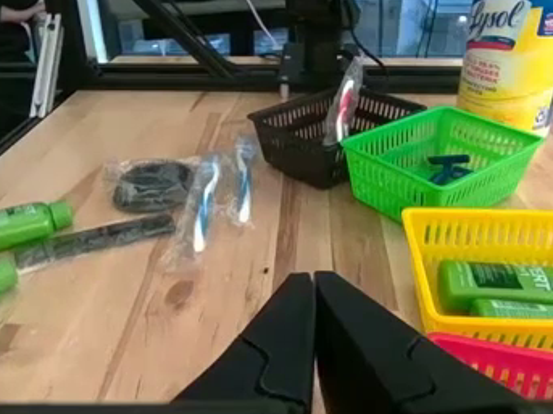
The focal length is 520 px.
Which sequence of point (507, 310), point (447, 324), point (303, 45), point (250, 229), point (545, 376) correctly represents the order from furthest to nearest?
point (303, 45) → point (250, 229) → point (507, 310) → point (447, 324) → point (545, 376)

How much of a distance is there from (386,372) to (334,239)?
0.371 m

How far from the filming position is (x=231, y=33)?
41.76 inches

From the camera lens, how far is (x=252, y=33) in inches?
42.42

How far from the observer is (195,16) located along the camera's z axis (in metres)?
1.014

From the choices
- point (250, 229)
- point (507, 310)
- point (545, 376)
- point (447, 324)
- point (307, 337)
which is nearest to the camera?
point (307, 337)

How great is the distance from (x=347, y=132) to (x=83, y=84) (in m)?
0.442

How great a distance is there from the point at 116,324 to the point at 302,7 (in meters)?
0.476

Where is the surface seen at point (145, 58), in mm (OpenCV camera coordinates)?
(-215, -245, 852)

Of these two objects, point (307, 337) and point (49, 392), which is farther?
point (49, 392)

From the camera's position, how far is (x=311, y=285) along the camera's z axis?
0.313ft

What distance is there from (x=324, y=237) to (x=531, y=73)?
0.303 m

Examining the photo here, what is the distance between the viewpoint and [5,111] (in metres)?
0.782

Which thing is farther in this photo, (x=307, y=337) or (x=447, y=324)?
(x=447, y=324)

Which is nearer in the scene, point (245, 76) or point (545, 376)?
point (545, 376)

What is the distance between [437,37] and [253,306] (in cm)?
319.5

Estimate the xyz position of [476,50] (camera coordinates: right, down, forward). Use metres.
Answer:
(0.219, -0.172, 0.571)

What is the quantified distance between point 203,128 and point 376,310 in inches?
22.87

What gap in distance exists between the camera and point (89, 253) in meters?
0.418

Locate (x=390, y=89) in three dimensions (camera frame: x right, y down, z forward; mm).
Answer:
(167, -172, 762)

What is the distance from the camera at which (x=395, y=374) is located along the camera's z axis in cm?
6.3

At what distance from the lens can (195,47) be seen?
763 mm

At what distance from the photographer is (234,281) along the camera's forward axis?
389 millimetres
